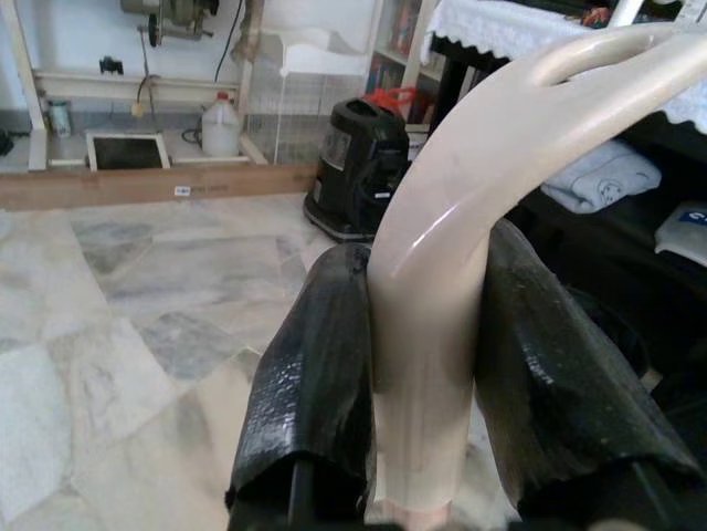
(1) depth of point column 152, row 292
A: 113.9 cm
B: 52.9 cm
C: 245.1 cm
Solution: A
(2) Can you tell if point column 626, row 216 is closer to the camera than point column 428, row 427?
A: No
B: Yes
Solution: A
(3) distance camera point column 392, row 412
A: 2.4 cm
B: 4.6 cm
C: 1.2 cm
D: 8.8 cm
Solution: D
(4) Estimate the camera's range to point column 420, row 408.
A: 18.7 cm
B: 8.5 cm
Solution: B
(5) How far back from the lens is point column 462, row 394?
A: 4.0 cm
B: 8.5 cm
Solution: B
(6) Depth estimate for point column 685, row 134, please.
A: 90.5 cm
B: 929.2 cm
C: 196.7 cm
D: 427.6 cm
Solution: A
